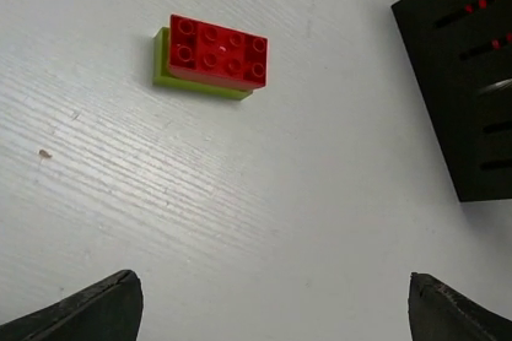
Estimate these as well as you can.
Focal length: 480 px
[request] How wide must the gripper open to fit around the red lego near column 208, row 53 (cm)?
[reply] Maybe 3.5cm.
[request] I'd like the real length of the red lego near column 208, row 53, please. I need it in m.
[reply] It measures roughly 0.060m.
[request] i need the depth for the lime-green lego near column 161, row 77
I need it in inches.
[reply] About 11.9in from the camera.
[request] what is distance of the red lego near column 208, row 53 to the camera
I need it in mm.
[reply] Around 288mm.
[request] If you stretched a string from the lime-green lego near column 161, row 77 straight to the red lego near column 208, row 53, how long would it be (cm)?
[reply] Just about 3.6cm.
